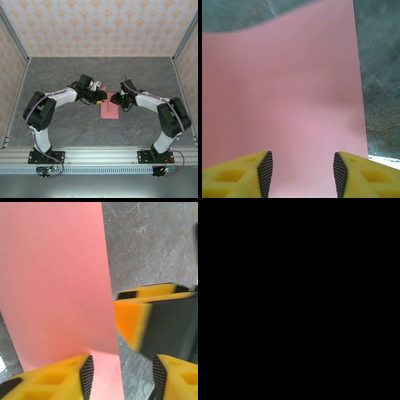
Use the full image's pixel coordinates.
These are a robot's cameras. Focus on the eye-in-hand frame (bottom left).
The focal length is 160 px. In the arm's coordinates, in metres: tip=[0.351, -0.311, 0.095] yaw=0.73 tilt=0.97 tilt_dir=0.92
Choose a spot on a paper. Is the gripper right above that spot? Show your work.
Paper: at (53, 284)
Spot straight below the gripper: (112, 357)
Error right in the picture ≈ -0.017 m
Error up in the picture ≈ 0.045 m
Picture right, in the arm's axes = (cos(yaw), sin(yaw)) = (cos(0.73), sin(0.73)) = (0.745, 0.667)
Picture up, in the arm's axes = (-sin(yaw), cos(yaw)) = (-0.667, 0.745)
Move = error right * picture right + error up * picture up = -0.017 * (0.745, 0.667) + 0.045 * (-0.667, 0.745) = (-0.043, 0.022) m
New position = tip + move = (0.351, -0.311) + (-0.043, 0.022) = (0.308, -0.289) m
Length of the move = sqrt((-0.043)^2 + 0.022^2) = 0.048 m
Lined up (within 0.02 m)? 0.048 >= 0.02, so no
